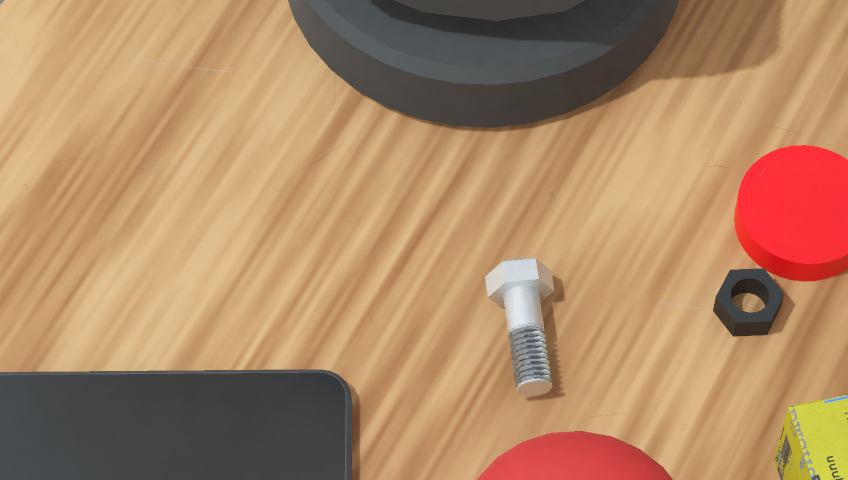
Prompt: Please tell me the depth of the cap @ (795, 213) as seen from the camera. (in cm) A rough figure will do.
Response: 85

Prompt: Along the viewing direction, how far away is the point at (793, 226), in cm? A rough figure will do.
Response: 84

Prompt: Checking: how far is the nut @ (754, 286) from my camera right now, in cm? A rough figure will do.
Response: 84

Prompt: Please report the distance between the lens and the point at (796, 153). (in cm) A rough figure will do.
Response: 86

